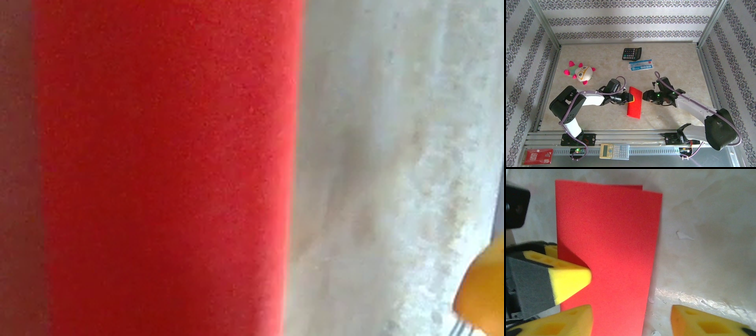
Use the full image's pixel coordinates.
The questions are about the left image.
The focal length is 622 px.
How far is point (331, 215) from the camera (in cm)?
22.3
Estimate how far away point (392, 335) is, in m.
0.329
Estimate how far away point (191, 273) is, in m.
0.044
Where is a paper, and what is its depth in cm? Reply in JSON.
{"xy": [163, 265], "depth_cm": 4.3}
